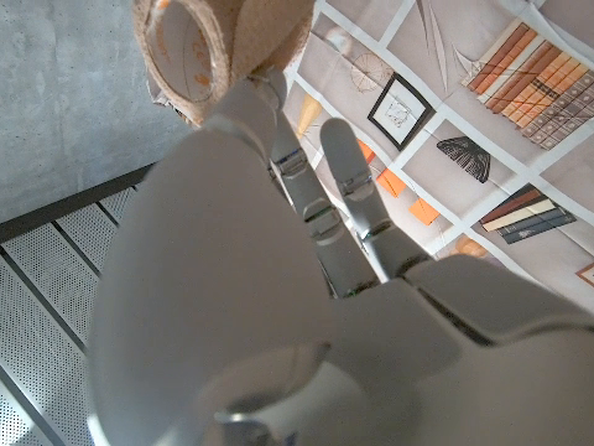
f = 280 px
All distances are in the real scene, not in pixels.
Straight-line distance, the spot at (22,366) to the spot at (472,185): 1.447m.
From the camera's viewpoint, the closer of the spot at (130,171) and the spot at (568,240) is the spot at (568,240).
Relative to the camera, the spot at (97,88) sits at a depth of 1.005m.
